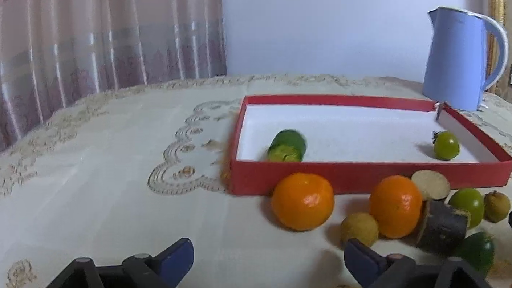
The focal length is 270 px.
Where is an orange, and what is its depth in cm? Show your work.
Location: (301, 201)
Endpoints: (270, 202), (334, 202)
Span in the image = 334 − 270 = 64 px
Physical span ≈ 4.6 cm
Depth = focal length × physical span / span in the image = 270 × 4.6 / 64 = 19.4 cm
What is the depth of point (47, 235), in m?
0.177
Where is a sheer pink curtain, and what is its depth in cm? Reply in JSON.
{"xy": [96, 26], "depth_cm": 65.6}
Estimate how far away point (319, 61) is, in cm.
115.9
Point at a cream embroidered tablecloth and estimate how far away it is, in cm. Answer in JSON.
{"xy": [96, 178], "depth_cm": 25.6}
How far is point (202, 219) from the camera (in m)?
0.204
